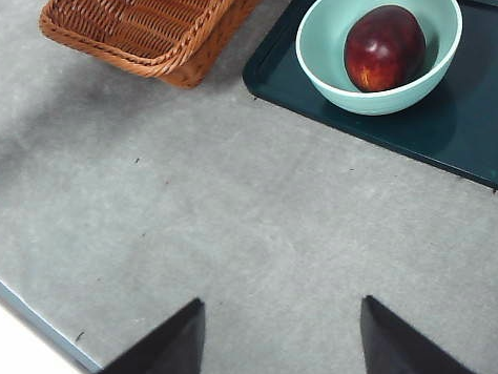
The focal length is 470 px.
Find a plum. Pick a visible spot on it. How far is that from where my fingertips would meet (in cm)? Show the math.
Where the fingertips would meet: at (284, 313), depth ≈ 12.3 cm
Plum: at (385, 48), depth ≈ 34.6 cm
Forward = object depth - fingertip depth = 34.6 - 12.3 = 22.3 cm
Right of the fingertips ≈ 7.5 cm
Down from the fingertips ≈ -13.9 cm
Total distance = √(forward² + right² + down²) = √(22.3² + 7.5² + (-13.9)²) = 27.3 cm
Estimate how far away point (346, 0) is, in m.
0.39
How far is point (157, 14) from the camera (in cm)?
50.7
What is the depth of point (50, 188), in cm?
45.2
